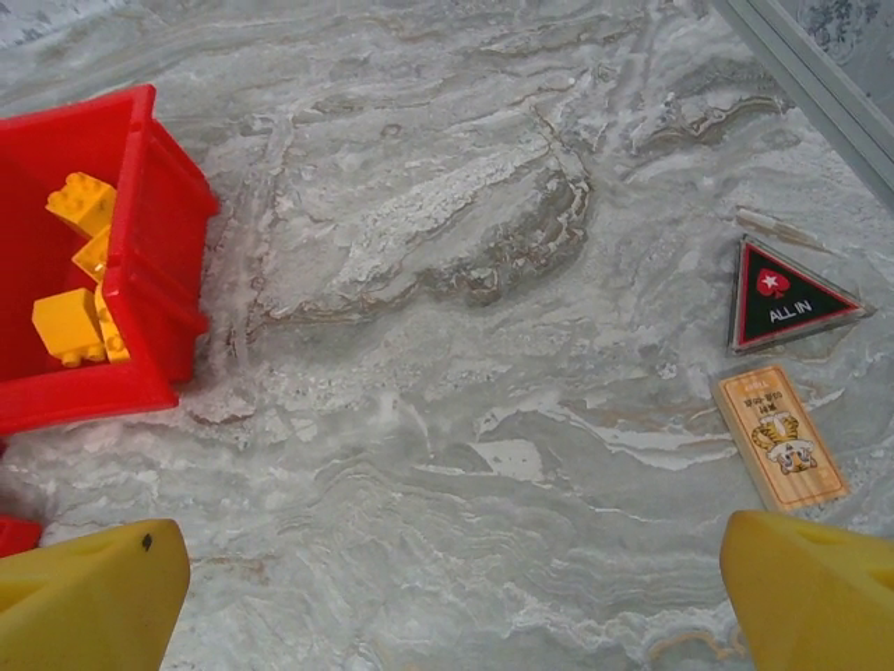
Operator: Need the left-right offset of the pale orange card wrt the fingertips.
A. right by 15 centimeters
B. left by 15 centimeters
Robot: A
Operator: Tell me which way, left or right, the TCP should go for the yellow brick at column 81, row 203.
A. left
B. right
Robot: A
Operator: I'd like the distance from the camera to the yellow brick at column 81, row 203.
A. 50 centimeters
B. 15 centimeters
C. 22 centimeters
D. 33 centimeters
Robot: D
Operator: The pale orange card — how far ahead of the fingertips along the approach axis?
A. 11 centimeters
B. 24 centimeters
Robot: A
